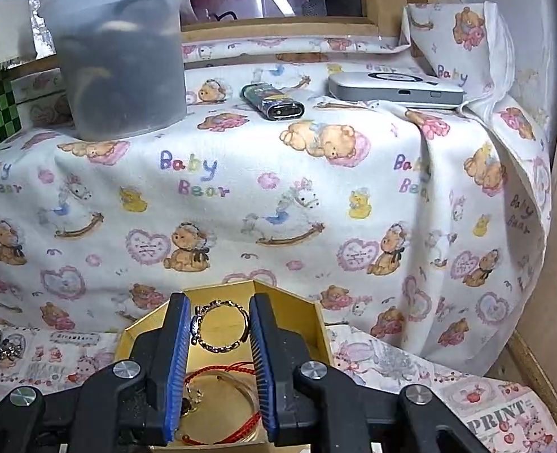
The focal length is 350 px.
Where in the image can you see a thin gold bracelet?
[220,325]

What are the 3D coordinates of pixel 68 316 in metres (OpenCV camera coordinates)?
(-0.160, 0.073, 0.227)

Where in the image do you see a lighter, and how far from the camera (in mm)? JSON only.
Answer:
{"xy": [271, 101], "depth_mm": 196}

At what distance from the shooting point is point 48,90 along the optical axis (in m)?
0.241

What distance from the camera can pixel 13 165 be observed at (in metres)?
0.165

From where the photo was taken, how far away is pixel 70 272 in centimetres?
20.5

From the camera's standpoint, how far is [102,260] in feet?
0.672

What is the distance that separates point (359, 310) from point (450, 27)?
23.0cm

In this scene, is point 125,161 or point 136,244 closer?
point 125,161

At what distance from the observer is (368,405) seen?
0.247ft

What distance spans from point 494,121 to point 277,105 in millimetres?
142

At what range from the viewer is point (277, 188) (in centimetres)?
18.5

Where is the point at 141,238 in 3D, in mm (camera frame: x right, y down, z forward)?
(-84, 8, 201)

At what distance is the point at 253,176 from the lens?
7.10 inches

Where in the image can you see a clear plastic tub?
(121,53)

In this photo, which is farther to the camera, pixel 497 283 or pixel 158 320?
pixel 497 283

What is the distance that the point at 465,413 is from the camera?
0.603 ft

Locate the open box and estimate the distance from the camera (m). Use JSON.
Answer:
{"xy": [305, 319], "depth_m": 0.211}

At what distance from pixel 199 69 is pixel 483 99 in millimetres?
219

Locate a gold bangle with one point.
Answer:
[228, 392]

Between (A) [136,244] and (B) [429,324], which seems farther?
(B) [429,324]

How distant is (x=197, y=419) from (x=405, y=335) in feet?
0.521
